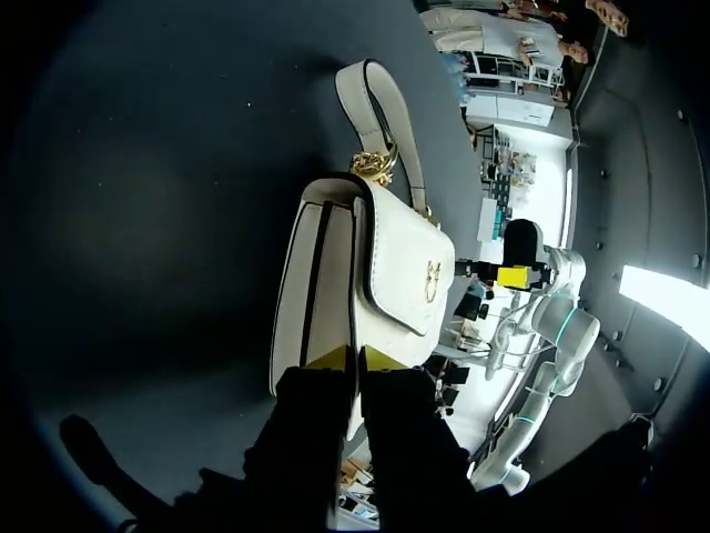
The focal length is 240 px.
(1) Which of pixel column 554, row 233 and the bag seen at column 377, row 268 is the camera farther from? Reply in plain English.
Solution: Seen from the camera, of pixel column 554, row 233 and the bag seen at column 377, row 268 the further one is pixel column 554, row 233.
(2) Is the gap between the camera and pixel column 531, row 242 smaller than 20 centimetres?
Solution: No.
(3) Please give distance of pixel column 223, row 444 from pixel column 416, row 371. Reply in plain English.
Solution: From pixel column 223, row 444 to pixel column 416, row 371 it is 13.1 centimetres.
